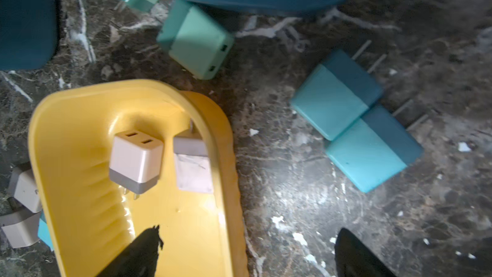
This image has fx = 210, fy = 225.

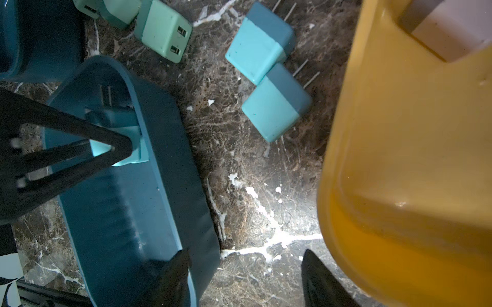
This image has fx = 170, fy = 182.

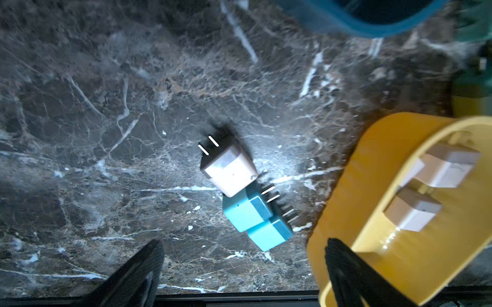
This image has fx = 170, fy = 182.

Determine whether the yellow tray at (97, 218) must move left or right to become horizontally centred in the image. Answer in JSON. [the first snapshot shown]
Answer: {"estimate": "right"}
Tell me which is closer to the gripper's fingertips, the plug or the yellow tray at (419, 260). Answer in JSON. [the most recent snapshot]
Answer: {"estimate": "plug"}
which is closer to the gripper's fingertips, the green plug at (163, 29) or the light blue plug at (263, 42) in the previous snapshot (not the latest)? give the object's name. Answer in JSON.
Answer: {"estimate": "light blue plug"}
